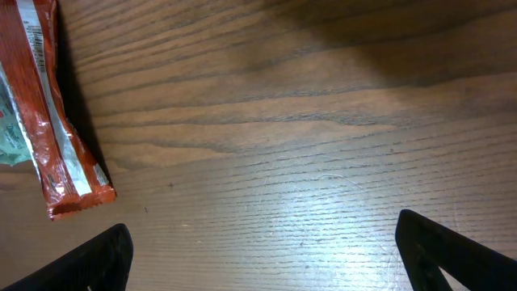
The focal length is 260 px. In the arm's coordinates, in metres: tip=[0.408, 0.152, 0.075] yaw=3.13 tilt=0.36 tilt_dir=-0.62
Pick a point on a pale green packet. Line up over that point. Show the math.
Pale green packet: pixel (14, 153)
Going straight down, the gripper lands at: (294, 170)
Offset right in the picture ≈ -0.217 m
Offset up in the picture ≈ 0.001 m
Picture right, in the arm's axes = (cos(yaw), sin(yaw)) = (cos(3.13), sin(3.13)) = (-1.000, 0.012)
Picture up, in the arm's axes = (-sin(yaw), cos(yaw)) = (-0.012, -1.000)
Move = offset right × picture right + offset up × picture up = -0.217 × (-1.000, 0.012) + 0.001 × (-0.012, -1.000) = (0.217, -0.004) m
Goal = tip + move = (0.408, 0.152) + (0.217, -0.004) = (0.625, 0.148) m
Distance to move = √(0.217² + (-0.004)²) = 0.217 m
Lined up before moving (within 0.02 m)? 0.217 ≥ 0.02, so no
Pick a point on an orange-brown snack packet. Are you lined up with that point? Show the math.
Orange-brown snack packet: pixel (77, 188)
Going straight down, the gripper lands at: (294, 170)
Offset right in the picture ≈ -0.167 m
Offset up in the picture ≈ -0.025 m
Picture right, in the arm's axes = (cos(yaw), sin(yaw)) = (cos(3.13), sin(3.13)) = (-1.000, 0.012)
Picture up, in the arm's axes = (-sin(yaw), cos(yaw)) = (-0.012, -1.000)
Move = offset right × picture right + offset up × picture up = -0.167 × (-1.000, 0.012) + (-0.025) × (-0.012, -1.000) = (0.167, 0.023) m
Goal = tip + move = (0.408, 0.152) + (0.167, 0.023) = (0.575, 0.175) m
Distance to move = √(0.167² + 0.023²) = 0.169 m
Lined up (within 0.02 m)? 0.169 ≥ 0.02, so no
